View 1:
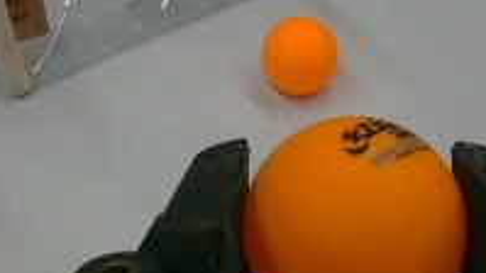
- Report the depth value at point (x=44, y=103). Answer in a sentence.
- The camera is separated from point (x=44, y=103) by 11 inches.
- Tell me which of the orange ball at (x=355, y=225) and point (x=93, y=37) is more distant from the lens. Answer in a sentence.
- As for the orange ball at (x=355, y=225) and point (x=93, y=37), the farther away is point (x=93, y=37).
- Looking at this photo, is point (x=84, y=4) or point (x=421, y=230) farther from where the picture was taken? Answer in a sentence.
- Between point (x=84, y=4) and point (x=421, y=230), the greater distance from the camera belongs to point (x=84, y=4).
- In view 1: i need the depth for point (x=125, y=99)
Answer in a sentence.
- The distance between the lens and point (x=125, y=99) is 11 inches.
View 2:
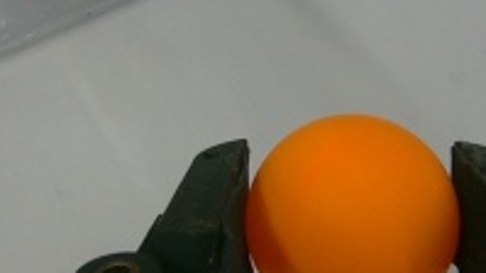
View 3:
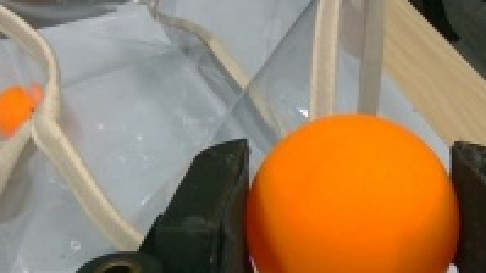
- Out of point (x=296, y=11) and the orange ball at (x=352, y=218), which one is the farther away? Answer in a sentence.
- Of the pair point (x=296, y=11) and the orange ball at (x=352, y=218), the one farther out is point (x=296, y=11).
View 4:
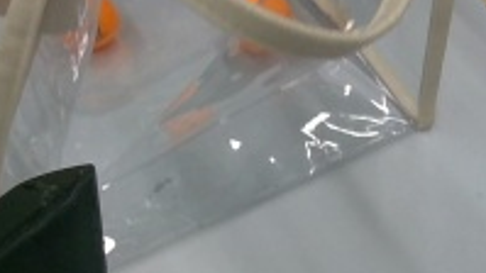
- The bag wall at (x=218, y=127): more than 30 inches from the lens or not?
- nope
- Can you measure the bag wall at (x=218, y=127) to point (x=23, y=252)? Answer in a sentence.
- From the bag wall at (x=218, y=127) to point (x=23, y=252) it is 10 inches.
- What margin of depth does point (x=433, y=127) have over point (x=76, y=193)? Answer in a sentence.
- Depth-wise, point (x=433, y=127) exceeds point (x=76, y=193) by 9 inches.
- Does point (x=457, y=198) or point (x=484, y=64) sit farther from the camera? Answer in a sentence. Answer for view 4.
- In terms of distance to the camera, between point (x=457, y=198) and point (x=484, y=64) the larger belongs to point (x=484, y=64).
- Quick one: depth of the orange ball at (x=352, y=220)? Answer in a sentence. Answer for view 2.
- The range from the camera to the orange ball at (x=352, y=220) is 3 inches.
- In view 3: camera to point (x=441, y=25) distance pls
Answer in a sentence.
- The distance between the camera and point (x=441, y=25) comes out to 55 inches.
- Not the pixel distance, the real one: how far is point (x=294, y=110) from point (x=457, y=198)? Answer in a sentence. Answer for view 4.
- A straight line from point (x=294, y=110) to point (x=457, y=198) would be 4 inches long.
